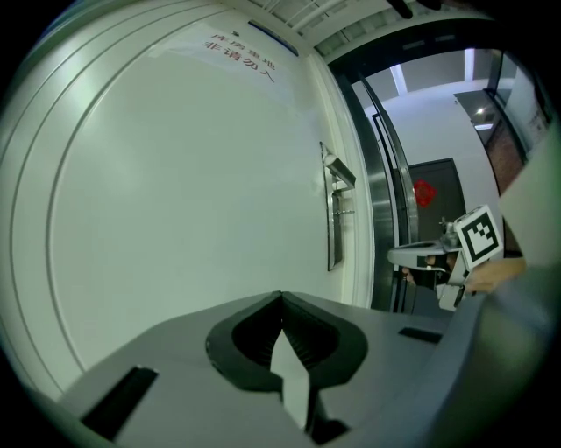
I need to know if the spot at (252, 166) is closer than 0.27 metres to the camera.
Yes
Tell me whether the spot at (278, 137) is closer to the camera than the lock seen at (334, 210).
Yes
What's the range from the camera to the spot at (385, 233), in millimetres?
Roughly 473 millimetres
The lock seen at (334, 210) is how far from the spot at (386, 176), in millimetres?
Roughly 445 millimetres
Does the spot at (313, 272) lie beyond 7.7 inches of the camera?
Yes
